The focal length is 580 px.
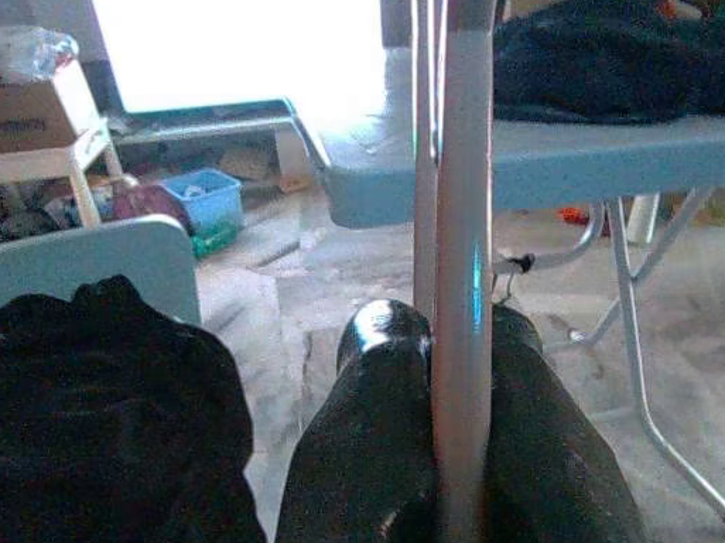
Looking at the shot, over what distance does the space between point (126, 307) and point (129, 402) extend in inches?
5.36

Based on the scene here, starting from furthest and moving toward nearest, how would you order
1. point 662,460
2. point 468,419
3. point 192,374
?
1. point 662,460
2. point 192,374
3. point 468,419

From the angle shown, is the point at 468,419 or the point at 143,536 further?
the point at 143,536

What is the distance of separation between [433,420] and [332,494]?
14 millimetres

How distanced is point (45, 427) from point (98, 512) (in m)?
0.074

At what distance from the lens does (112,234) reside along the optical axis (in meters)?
0.611

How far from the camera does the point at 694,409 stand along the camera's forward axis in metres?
1.146

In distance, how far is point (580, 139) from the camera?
0.448 m

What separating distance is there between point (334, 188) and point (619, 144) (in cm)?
22.0

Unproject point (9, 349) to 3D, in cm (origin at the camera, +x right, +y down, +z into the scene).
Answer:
(-28.4, 6.4, 47.5)

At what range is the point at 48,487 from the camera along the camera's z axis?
33.7 cm

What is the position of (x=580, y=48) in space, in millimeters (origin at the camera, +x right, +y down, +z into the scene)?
(197, -201, 514)

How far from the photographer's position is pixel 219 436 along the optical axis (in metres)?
0.403

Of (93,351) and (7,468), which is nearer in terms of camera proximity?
(7,468)

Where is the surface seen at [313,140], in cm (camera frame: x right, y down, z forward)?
(-3.9, -10.4, 46.7)

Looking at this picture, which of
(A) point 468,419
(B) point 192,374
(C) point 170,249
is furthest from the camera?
(C) point 170,249

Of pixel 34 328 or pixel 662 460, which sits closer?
pixel 34 328

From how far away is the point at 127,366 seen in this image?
0.431 m

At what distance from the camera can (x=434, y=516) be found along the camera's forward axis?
0.192ft

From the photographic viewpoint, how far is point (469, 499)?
0.195ft

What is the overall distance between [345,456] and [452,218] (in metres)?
0.030

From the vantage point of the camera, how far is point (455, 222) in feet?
0.221

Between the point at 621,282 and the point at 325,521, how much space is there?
3.372 ft
